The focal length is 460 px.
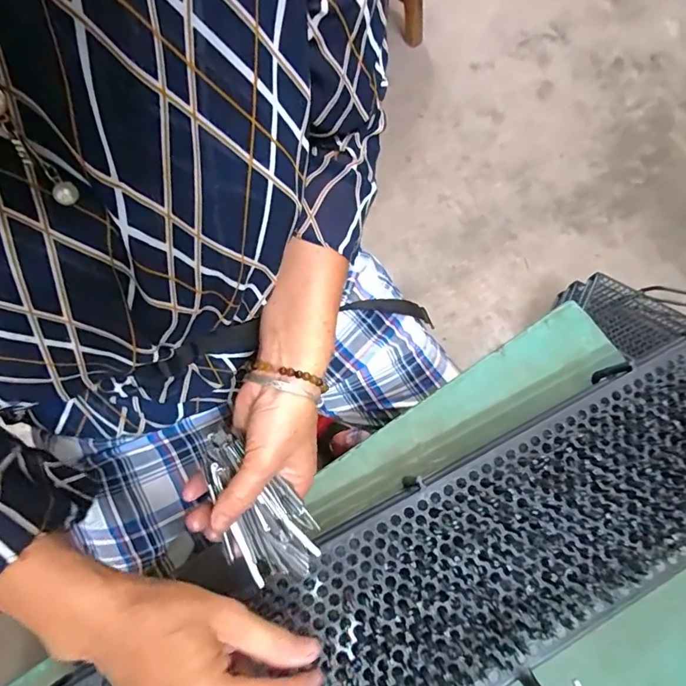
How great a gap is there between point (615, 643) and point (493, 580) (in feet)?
0.646

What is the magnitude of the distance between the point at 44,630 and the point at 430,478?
0.856 ft

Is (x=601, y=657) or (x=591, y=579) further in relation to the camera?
(x=601, y=657)

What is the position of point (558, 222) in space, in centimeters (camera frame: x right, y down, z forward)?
(57.5, -32.2, 123.3)

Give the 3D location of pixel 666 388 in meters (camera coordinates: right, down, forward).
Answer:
(0.271, 0.038, 0.386)

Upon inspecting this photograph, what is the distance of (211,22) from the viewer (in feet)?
0.629

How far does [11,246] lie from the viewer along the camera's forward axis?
209mm

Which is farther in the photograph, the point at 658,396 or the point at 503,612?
the point at 658,396

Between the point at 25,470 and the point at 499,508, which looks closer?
the point at 25,470

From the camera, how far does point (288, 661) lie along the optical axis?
0.266m

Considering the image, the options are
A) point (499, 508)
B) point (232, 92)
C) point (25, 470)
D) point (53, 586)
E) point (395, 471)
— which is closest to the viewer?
point (232, 92)

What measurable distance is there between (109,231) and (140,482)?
11.68 inches

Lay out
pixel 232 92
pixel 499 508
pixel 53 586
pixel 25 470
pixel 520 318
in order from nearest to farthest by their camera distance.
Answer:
pixel 232 92
pixel 53 586
pixel 25 470
pixel 499 508
pixel 520 318

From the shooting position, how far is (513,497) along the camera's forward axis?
1.166 feet

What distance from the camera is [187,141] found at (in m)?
0.214

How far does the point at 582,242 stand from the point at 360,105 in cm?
108.3

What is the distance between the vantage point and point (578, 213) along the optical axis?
1.232 metres

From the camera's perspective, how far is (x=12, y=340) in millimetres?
238

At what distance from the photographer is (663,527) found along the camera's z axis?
351 millimetres

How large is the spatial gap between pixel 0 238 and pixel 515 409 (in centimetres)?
41.3

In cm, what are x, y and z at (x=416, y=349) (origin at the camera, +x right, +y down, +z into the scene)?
(8.5, 0.8, 53.3)

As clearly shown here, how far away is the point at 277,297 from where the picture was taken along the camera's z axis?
0.343 meters

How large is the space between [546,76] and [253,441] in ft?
5.334
